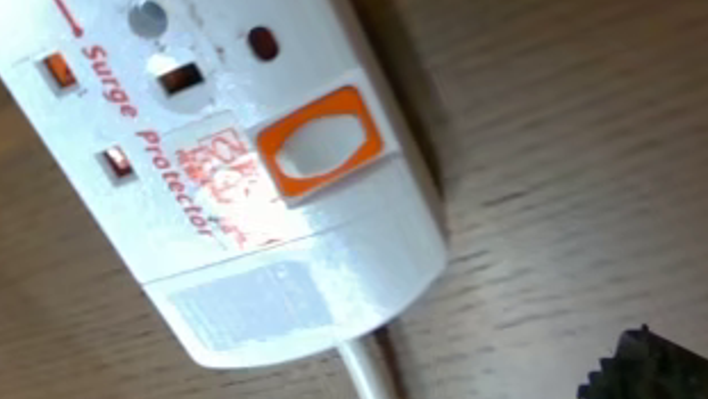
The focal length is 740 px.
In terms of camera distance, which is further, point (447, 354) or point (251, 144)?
point (447, 354)

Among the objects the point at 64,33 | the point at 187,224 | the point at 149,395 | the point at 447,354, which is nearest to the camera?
the point at 64,33

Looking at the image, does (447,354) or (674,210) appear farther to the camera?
(447,354)

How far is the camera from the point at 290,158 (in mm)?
146

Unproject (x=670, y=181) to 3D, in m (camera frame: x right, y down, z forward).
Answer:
(0.065, -0.004, 0.172)

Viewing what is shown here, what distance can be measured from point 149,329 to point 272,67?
0.104 meters

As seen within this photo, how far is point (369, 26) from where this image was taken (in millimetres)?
156

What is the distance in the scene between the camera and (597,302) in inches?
7.47

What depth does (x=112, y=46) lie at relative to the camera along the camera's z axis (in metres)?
0.133

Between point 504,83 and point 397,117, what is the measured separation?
2.4cm

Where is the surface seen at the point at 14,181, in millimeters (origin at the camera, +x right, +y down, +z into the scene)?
(-89, -4, 183)

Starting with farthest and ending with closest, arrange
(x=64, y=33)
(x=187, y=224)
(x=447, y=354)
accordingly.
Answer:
(x=447, y=354) > (x=187, y=224) > (x=64, y=33)

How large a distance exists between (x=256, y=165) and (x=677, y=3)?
86mm

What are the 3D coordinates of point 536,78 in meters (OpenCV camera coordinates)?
(0.036, -0.025, 0.161)

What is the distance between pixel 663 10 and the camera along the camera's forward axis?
0.153 m

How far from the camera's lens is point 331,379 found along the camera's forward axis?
21.2 centimetres

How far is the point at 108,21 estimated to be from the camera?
0.130 metres

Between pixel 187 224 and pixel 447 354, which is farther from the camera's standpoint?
pixel 447 354

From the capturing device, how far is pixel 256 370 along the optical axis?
0.213m

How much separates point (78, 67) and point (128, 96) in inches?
0.45

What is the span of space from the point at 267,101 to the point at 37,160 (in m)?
0.077

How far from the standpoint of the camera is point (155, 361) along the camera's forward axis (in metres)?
0.215

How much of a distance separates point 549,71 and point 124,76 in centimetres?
8.6
